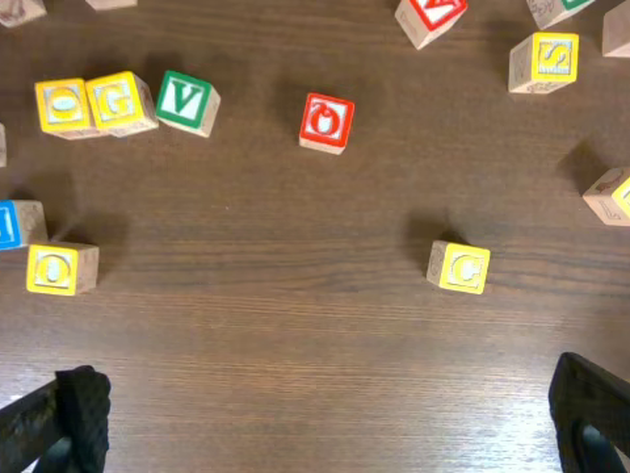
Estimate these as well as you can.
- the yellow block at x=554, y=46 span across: 3.1 cm
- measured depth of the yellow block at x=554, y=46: 28.5 cm
